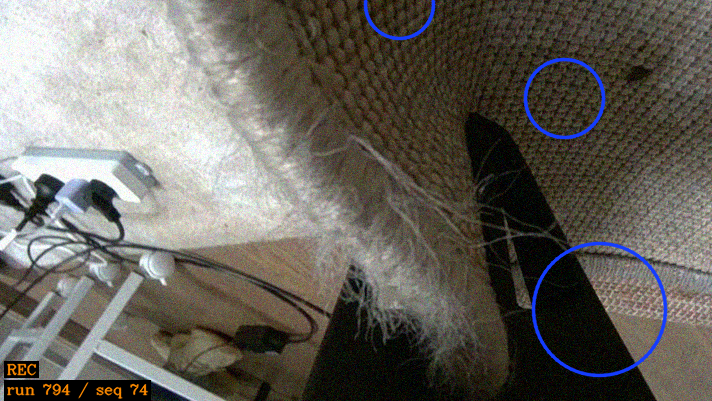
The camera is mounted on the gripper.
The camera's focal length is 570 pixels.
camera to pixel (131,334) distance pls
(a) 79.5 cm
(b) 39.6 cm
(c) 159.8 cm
(c)

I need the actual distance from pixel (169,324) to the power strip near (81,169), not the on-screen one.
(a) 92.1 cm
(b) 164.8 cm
(a)

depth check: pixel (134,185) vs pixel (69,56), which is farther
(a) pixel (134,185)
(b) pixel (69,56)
(a)

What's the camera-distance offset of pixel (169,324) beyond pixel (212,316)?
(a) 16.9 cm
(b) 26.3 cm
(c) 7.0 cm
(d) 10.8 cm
(b)

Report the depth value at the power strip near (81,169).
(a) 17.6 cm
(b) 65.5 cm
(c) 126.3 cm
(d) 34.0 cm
(b)

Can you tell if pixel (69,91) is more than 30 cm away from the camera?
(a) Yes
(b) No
(a)

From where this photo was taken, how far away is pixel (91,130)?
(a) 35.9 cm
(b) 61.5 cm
(b)

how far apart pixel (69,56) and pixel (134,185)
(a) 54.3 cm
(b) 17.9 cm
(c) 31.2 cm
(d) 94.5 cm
(b)

